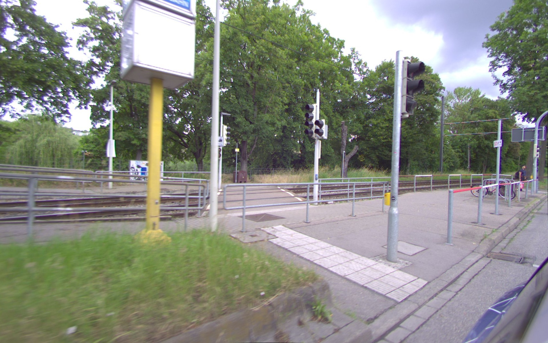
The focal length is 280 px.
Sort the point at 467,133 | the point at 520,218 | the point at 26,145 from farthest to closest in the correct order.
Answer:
1. the point at 467,133
2. the point at 26,145
3. the point at 520,218

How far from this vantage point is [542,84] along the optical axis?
65.3 feet

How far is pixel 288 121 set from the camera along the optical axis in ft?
87.1

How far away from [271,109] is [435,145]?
35.1 m

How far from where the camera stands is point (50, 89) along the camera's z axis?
1363 centimetres

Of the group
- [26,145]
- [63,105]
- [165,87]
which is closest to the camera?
[165,87]

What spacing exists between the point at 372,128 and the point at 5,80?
29.6 m

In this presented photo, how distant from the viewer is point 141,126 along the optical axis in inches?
723

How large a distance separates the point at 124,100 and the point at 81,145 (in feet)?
81.2

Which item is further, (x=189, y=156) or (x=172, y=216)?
(x=189, y=156)

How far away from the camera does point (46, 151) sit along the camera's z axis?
156ft

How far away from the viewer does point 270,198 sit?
1163cm

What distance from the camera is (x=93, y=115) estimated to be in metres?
18.1

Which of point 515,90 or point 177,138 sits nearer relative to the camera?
point 515,90

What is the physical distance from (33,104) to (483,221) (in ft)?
77.3

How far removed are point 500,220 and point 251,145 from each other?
848 inches

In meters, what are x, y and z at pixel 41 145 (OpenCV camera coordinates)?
(-37.58, -3.57, 46.58)

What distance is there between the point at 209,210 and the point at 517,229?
8307mm

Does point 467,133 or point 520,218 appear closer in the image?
point 520,218

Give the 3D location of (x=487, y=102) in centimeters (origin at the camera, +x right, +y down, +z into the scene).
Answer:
(4012, -1169, 5238)

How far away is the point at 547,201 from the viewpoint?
533 inches

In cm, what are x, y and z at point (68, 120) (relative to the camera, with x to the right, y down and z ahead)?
(-1255, -286, 1759)

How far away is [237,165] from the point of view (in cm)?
2050
